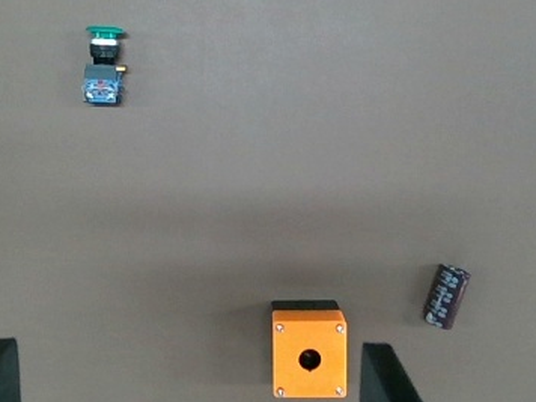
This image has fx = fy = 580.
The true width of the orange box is 7.2 centimetres.
